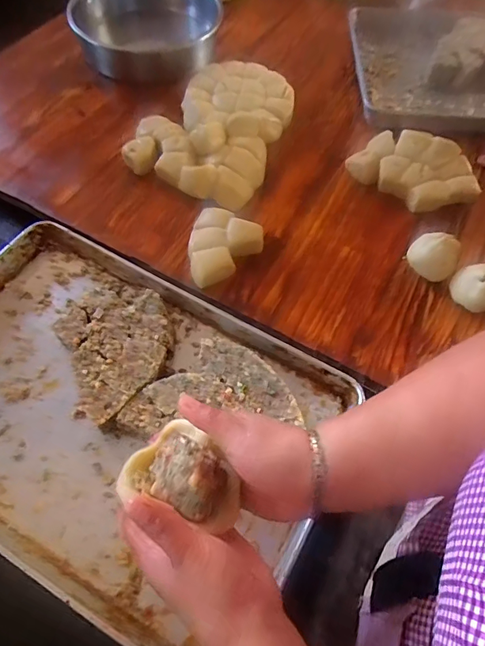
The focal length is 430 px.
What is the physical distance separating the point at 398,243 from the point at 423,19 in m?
0.735

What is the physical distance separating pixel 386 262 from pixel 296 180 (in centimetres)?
23.5

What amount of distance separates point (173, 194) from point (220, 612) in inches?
27.08

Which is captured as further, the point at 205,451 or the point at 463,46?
the point at 463,46

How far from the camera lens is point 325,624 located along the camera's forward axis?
0.534 m

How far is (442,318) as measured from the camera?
67.3 centimetres

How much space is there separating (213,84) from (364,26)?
1.595 ft

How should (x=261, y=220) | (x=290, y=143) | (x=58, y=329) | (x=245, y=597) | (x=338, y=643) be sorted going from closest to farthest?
1. (x=245, y=597)
2. (x=338, y=643)
3. (x=58, y=329)
4. (x=261, y=220)
5. (x=290, y=143)

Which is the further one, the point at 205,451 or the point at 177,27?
the point at 177,27

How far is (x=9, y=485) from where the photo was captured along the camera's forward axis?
1.881 feet

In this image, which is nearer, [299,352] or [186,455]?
[186,455]

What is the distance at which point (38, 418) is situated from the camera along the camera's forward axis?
0.621 metres

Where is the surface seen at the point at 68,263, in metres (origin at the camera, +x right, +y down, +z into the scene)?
(-0.298, -0.101, 0.740)

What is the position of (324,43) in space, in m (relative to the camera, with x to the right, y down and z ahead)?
(0.197, -0.672, 1.041)

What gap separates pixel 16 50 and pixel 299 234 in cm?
81.4

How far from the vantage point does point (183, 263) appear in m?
0.712

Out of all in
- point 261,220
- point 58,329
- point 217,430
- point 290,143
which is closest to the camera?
point 217,430

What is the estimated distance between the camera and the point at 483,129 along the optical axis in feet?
2.915

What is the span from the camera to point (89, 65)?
37.86 inches

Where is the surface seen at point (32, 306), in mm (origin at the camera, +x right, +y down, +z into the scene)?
(-337, -26, 695)

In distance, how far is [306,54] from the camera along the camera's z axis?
1.046 m

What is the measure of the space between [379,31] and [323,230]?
673 mm

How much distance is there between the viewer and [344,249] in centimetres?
73.9
